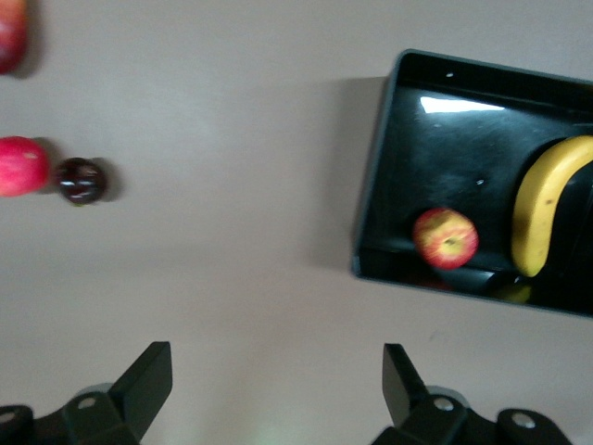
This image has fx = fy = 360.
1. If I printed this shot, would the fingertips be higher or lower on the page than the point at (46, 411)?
The fingertips are higher in the shot.
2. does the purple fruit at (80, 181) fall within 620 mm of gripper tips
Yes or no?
yes
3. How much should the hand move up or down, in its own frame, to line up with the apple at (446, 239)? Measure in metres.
The gripper's vertical error to the apple at (446, 239), expressed in its own frame, is 0.024 m up.
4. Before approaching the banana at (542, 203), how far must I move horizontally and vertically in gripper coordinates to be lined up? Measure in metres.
The in-plane displacement from the gripper axis to the banana at (542, 203) amounts to 0.302 m right and 0.066 m up.
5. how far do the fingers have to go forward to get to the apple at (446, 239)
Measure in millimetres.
Something like 261 mm.
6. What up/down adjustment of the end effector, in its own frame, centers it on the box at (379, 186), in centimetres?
The TCP, moving up or down in the end effector's frame to center on the box at (379, 186), needs to go 8.7 cm up.
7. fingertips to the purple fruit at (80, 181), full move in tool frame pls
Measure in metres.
Shift 0.261 m left, 0.094 m up and 0.285 m forward.
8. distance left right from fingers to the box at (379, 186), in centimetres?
11.6 cm right.
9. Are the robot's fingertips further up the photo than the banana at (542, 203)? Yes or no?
No.
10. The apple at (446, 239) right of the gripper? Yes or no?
yes
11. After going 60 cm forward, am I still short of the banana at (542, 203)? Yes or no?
no
